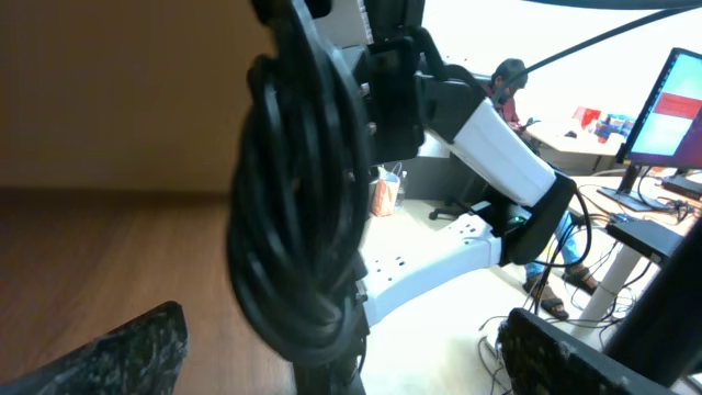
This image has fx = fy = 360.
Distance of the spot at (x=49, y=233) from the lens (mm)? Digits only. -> 668
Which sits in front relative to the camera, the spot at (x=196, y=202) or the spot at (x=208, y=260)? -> spot at (x=208, y=260)
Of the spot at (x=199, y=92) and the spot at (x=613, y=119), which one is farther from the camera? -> spot at (x=613, y=119)
